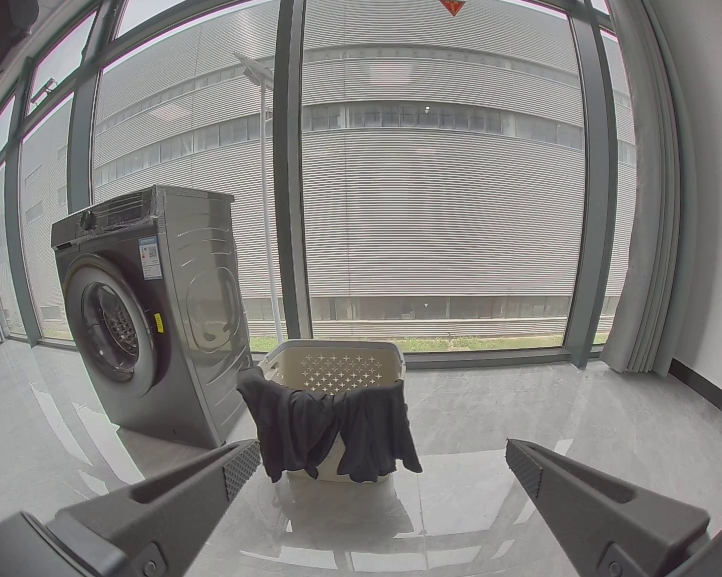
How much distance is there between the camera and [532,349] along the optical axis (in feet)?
4.097

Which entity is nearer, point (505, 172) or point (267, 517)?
point (267, 517)

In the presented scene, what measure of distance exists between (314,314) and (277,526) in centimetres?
92.1

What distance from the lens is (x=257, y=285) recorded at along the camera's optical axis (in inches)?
49.69

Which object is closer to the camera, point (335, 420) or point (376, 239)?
point (335, 420)

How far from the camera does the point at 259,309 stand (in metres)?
1.292

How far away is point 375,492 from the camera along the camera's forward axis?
0.593 meters

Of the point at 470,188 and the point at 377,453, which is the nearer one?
the point at 377,453

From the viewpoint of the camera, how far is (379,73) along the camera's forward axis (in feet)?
3.210

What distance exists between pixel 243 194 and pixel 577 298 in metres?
1.779

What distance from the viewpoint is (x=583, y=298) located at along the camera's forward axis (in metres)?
1.091

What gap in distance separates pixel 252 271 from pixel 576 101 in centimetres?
187.5

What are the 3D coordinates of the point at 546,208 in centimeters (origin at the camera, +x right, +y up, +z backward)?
(89.8, 41.2, -108.3)

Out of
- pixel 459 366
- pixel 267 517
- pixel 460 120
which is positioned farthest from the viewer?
pixel 459 366

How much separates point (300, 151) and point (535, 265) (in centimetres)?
124.8

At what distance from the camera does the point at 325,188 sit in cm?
113.7

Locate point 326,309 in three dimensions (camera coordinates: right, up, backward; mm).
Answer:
(-169, -104, -1275)

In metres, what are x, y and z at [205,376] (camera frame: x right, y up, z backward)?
(-0.485, -0.264, -0.718)

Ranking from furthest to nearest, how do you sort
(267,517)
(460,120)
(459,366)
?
1. (459,366)
2. (460,120)
3. (267,517)

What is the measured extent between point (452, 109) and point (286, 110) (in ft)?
2.326

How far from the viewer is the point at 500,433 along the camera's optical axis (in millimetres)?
760

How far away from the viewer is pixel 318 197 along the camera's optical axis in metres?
1.150

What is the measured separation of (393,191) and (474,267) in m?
0.516
